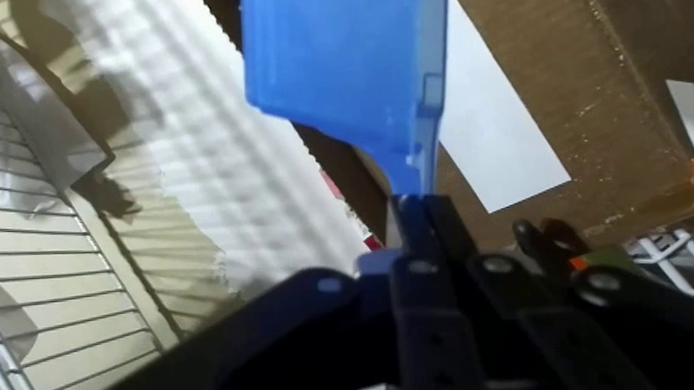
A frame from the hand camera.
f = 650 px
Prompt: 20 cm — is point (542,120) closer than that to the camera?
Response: No.

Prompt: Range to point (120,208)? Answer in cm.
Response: 77.3

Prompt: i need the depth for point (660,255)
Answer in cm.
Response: 38.3

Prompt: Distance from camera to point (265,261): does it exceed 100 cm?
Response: No.

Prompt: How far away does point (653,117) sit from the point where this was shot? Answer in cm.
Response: 33.1

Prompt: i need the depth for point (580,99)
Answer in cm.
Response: 33.5

